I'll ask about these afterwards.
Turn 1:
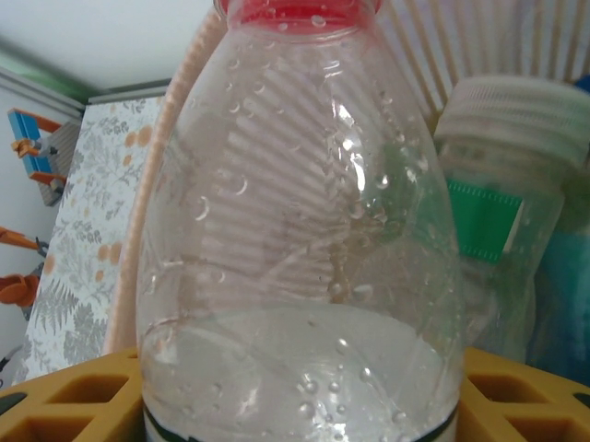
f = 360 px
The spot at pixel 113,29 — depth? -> 52.5 centimetres
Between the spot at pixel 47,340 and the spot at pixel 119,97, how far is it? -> 47.8 centimetres
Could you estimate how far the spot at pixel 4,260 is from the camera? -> 72.2 centimetres
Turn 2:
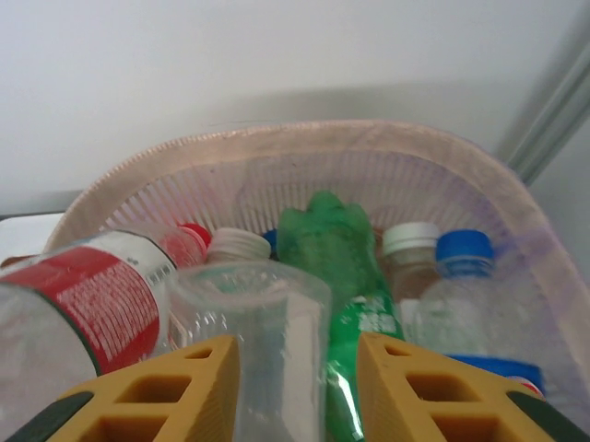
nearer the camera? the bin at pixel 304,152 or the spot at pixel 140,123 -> the bin at pixel 304,152
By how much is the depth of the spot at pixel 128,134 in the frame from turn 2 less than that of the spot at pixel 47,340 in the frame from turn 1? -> 19.7 centimetres
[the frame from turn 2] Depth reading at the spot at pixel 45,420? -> 5.6 centimetres
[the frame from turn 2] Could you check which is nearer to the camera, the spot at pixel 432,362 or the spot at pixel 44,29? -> the spot at pixel 432,362
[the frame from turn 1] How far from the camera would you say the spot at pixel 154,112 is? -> 62.0 centimetres
